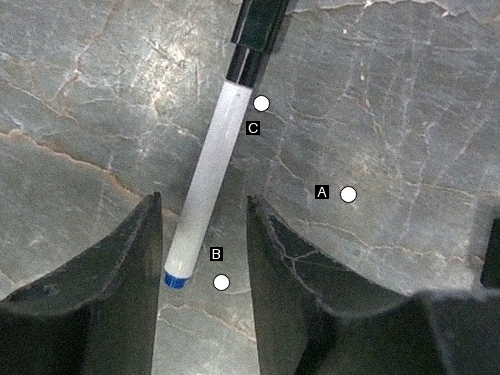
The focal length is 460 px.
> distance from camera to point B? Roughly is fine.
6 inches
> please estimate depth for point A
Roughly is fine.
6 inches
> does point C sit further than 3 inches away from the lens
yes
